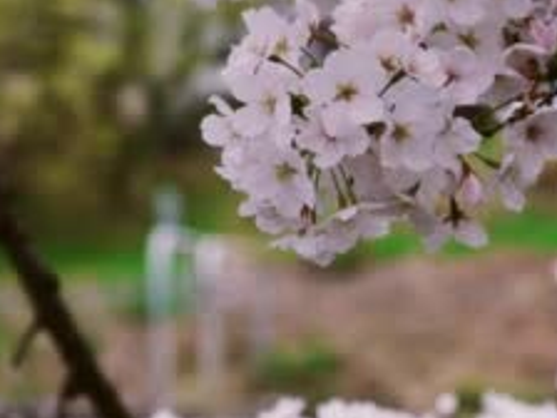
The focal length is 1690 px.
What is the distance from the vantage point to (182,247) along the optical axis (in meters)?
16.5

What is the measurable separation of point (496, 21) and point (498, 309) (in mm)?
14343

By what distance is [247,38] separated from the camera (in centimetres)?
126

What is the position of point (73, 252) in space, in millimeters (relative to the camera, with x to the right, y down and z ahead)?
(-2458, 522, 20163)

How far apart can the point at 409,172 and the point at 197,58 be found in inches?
793

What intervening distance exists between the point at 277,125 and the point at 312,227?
9 centimetres

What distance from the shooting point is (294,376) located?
14528mm

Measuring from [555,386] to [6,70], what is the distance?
9.64 meters

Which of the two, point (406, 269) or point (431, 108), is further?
point (406, 269)

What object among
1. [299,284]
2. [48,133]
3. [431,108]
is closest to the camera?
[431,108]

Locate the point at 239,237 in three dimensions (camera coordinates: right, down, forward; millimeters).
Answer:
(-439, 325, 19188)

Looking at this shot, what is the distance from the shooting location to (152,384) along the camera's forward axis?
14835 mm

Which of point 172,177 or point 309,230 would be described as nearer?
point 309,230

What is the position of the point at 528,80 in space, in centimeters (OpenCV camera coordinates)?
(21, -11, 141)

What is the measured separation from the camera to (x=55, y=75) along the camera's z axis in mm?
20618

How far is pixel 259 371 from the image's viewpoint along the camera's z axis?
47.8 ft

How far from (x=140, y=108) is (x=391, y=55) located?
19.6 metres

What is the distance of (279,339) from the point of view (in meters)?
15.6

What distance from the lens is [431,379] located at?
1438 centimetres

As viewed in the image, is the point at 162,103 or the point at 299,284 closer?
the point at 299,284

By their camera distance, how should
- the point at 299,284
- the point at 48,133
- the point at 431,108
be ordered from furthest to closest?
the point at 48,133 → the point at 299,284 → the point at 431,108

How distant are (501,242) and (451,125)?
1609cm

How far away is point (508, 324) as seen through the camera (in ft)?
50.1
